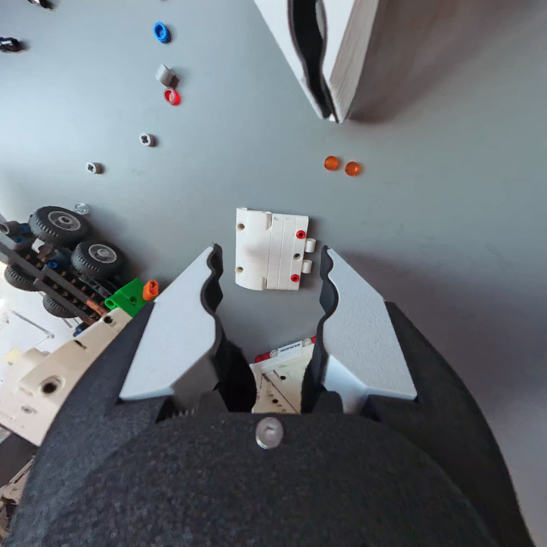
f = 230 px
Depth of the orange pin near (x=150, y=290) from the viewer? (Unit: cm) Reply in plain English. The depth of the orange pin near (x=150, y=290) is 17.3 cm.
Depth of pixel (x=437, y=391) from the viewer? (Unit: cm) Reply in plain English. The depth of pixel (x=437, y=391) is 6.2 cm.
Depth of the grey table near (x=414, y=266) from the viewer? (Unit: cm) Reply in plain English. The depth of the grey table near (x=414, y=266) is 16.1 cm.
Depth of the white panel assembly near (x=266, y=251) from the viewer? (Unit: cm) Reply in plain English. The depth of the white panel assembly near (x=266, y=251) is 15.8 cm.
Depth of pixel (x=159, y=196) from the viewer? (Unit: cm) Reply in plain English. The depth of pixel (x=159, y=196) is 16.3 cm.
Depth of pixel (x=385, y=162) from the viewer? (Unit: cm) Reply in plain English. The depth of pixel (x=385, y=162) is 13.8 cm.
